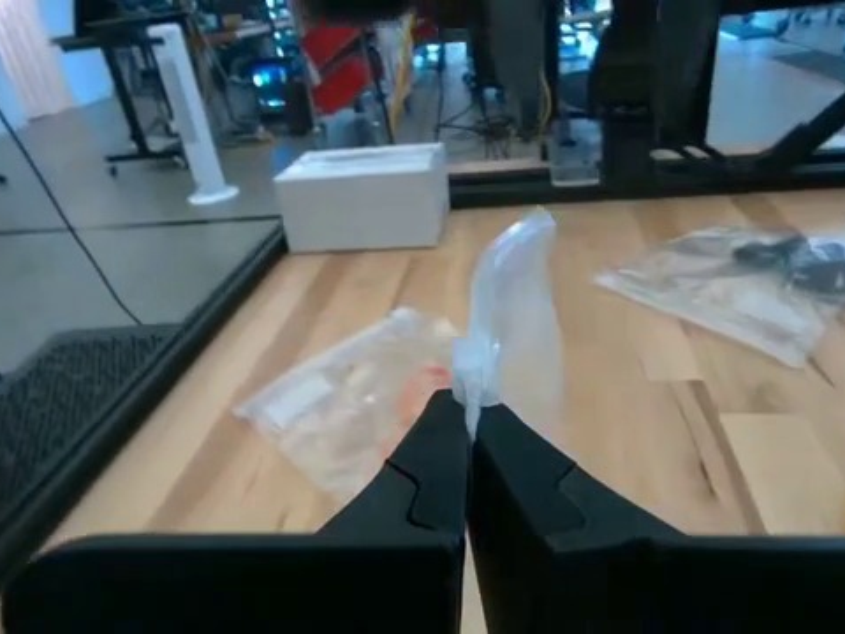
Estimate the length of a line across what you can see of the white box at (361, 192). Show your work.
Physical size ≈ 10.5 cm
Edge pixels: (359, 149), (365, 249)
Size in pixels = √((365 - 359)² + (249 - 149)²) = 100 px
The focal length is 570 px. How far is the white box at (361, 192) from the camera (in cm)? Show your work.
Distance = focal length · physical size / size in pixels = 570 · 10.5 / 100 = 59.9 cm
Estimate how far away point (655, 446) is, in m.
0.308
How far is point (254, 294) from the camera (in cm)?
52.8
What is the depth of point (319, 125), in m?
3.816
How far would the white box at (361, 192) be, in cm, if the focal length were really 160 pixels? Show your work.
Distance = focal length · physical size / size in pixels = 160 · 10.5 / 100 = 16.8 cm
